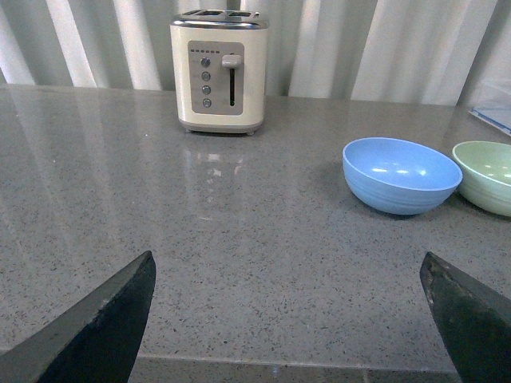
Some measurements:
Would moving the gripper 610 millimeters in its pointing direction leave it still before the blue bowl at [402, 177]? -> no
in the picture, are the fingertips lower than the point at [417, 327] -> No.
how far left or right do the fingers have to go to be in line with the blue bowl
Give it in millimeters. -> Something like 188 millimeters right.
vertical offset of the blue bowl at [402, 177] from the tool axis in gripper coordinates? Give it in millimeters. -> Shift 122 millimeters down.
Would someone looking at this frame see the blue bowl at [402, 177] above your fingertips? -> Yes.
